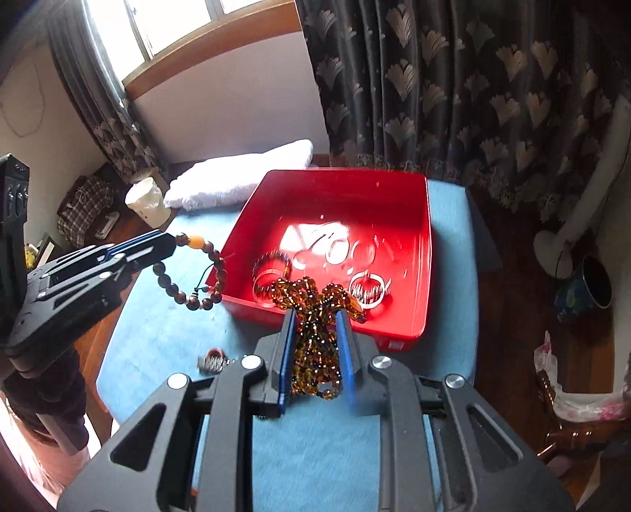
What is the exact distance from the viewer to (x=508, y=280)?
0.750 m

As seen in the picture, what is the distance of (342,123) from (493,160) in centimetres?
65.7

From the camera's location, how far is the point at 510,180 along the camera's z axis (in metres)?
0.698

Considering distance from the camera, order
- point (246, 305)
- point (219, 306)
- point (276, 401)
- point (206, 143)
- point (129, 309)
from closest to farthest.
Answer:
point (276, 401), point (246, 305), point (219, 306), point (129, 309), point (206, 143)

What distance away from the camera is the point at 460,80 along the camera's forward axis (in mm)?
497

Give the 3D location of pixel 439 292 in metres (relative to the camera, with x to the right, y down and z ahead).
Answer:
(0.156, 0.043, 0.277)

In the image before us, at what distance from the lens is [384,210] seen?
36.6 cm

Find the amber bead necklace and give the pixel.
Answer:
(315, 314)

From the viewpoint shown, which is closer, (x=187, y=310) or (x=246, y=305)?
(x=246, y=305)

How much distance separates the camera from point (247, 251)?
13.68 inches

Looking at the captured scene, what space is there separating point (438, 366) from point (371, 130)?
2.670 feet

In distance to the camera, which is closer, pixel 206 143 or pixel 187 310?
pixel 187 310

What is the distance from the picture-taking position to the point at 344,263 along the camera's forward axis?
330 mm

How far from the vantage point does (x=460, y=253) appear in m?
0.297

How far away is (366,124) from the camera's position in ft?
2.510

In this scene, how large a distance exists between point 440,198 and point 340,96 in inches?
27.31

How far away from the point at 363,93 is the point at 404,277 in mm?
679

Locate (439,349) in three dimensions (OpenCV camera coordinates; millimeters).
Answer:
(143, 105, 241)
